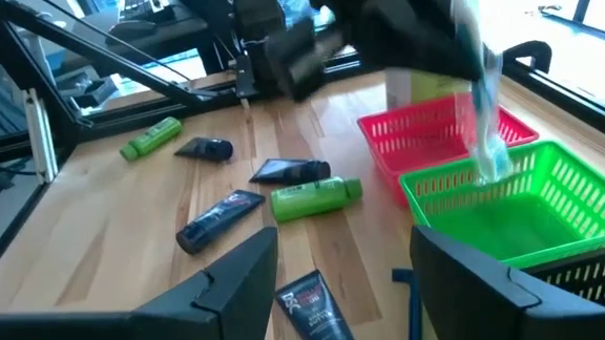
Q: Is a gripper opening of 6.7 centimetres wide enough to fit around the green bottle near (324, 195)? Answer yes or no.
A: Yes
Q: In the photo, compared with the green bottle near (324, 195), is the red basket near (414, 132) down or up?
A: Up
Q: Tell me which way the red basket near (414, 132) should move sideways to be centred in the frame.
A: Left
